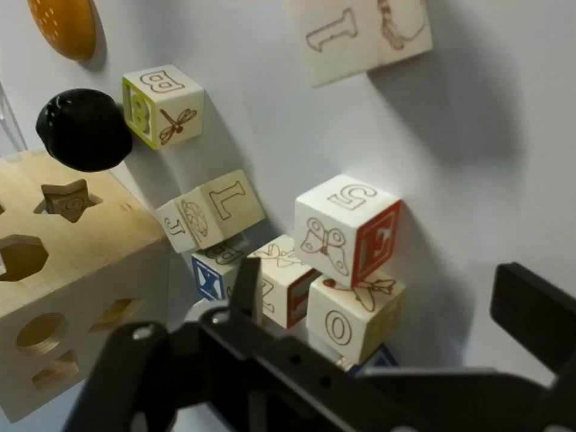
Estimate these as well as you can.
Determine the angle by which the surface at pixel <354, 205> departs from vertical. 1°
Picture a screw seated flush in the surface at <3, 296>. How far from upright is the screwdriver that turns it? 89°
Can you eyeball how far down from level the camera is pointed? 37°
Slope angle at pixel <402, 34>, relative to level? 89°
